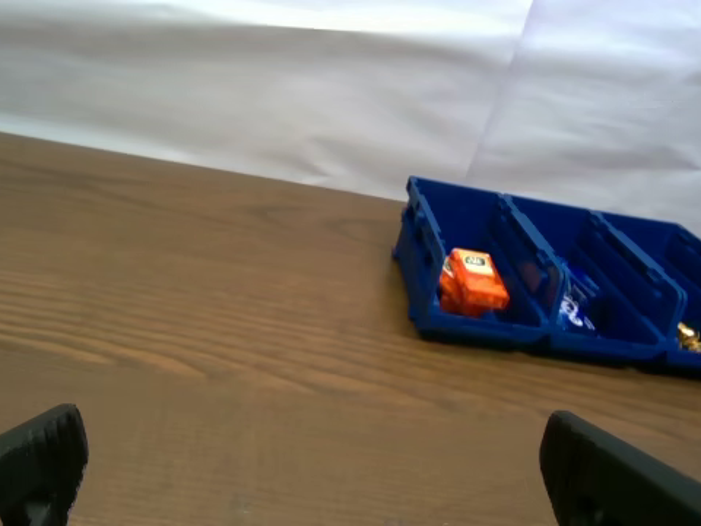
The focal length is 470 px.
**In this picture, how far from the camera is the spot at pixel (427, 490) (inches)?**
approx. 11.0 inches

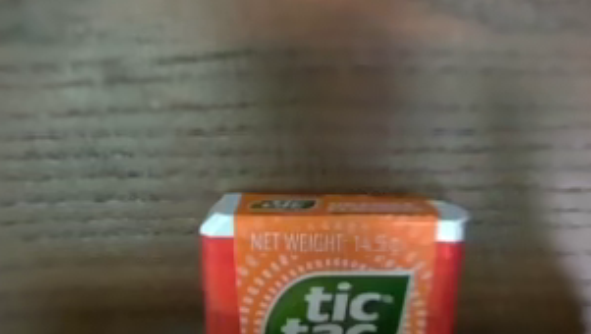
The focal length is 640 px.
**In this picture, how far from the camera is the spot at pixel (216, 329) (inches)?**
approx. 3.6 inches

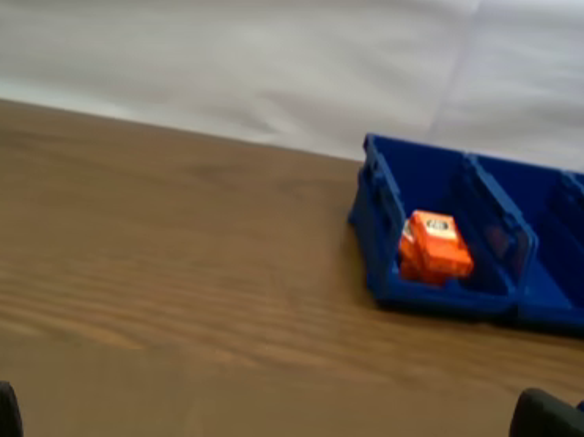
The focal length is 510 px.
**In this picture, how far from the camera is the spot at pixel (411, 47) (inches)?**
approx. 21.7 inches

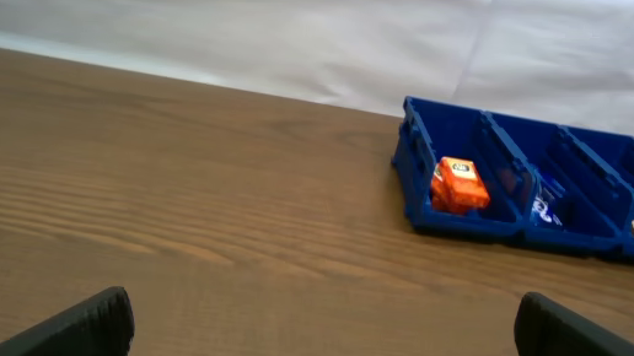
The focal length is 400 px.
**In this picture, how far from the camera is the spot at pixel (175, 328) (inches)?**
approx. 10.4 inches

